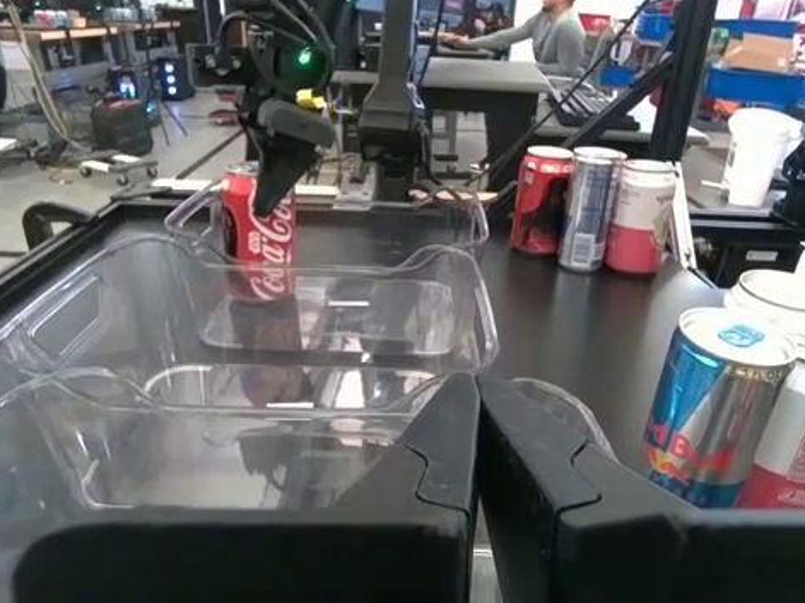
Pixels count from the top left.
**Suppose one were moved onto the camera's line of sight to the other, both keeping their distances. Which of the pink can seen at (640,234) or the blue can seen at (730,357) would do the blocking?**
the blue can

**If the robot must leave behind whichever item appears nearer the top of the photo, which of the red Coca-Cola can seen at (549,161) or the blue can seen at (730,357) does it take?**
the blue can

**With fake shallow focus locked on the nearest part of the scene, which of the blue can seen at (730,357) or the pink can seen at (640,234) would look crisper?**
the blue can

